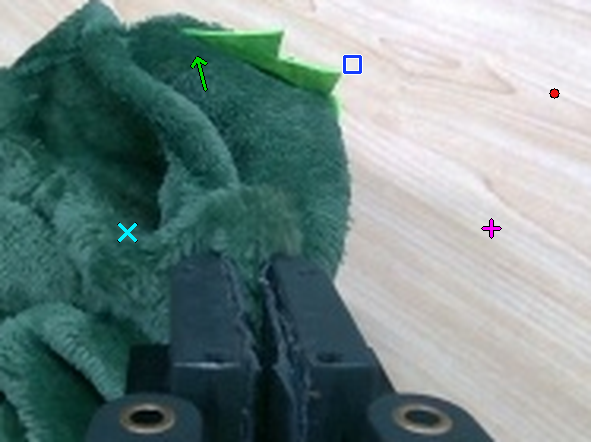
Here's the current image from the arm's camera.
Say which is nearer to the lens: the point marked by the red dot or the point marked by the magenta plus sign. the point marked by the magenta plus sign
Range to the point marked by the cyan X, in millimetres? around 114mm
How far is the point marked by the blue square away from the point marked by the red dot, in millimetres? around 80mm
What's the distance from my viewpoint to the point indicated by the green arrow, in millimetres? around 146mm
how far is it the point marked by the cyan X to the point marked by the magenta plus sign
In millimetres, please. around 162mm
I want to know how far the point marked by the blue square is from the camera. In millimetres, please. around 307mm
